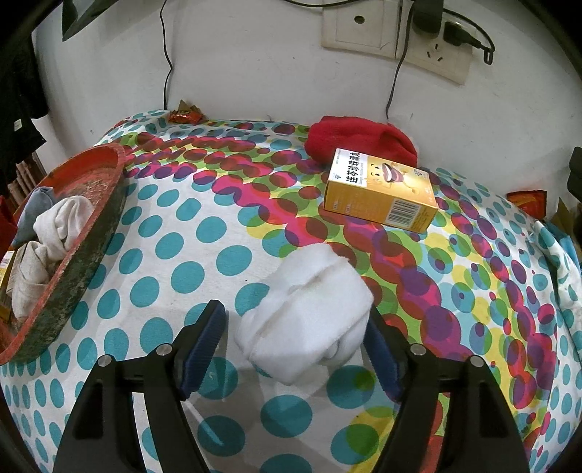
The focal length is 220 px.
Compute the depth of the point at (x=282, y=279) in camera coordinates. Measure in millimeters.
about 90 millimeters
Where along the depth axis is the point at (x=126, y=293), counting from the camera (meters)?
about 0.122 meters
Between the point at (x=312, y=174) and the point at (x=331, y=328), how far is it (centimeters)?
about 15.8 centimeters
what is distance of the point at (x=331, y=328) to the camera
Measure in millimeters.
about 74 millimeters
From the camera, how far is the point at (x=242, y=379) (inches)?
about 3.8 inches
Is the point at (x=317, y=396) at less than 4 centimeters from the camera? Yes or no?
no
